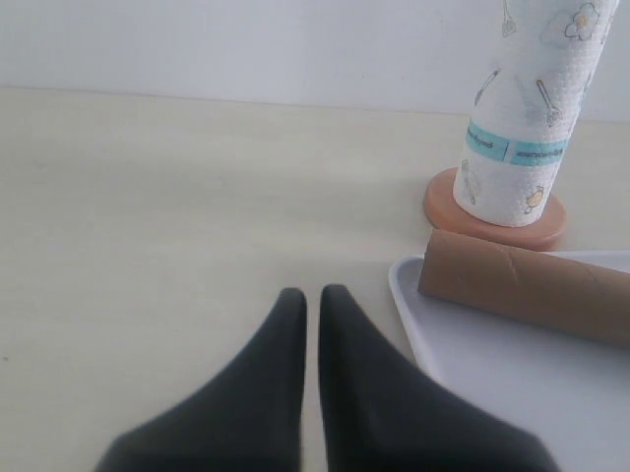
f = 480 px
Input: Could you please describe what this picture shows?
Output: A dark two-fingered gripper reaches over a pale wooden surface, with a shallow light-coloured tray holding a brown cardboard tube on the right and a patterned white paper towel roll standing on a round brown base behind it.
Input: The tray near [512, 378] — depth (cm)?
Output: The depth is 31.8 cm.
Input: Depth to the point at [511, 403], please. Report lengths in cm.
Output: Estimated at 30.3 cm.
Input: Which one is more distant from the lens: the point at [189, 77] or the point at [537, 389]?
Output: Probably the point at [189, 77].
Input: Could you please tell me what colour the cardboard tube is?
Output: Brown
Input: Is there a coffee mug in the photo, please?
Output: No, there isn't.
